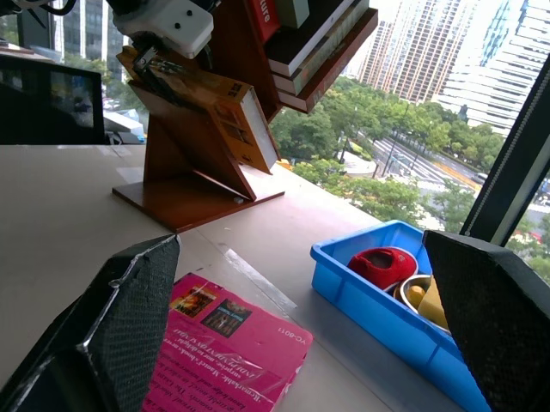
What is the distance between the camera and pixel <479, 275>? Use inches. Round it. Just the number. 3
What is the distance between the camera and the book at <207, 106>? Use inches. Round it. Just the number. 16
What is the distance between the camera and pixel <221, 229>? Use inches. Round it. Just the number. 21
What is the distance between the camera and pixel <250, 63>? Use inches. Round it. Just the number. 16
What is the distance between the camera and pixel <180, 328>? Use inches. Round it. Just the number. 12
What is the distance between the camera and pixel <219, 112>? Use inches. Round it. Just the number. 16
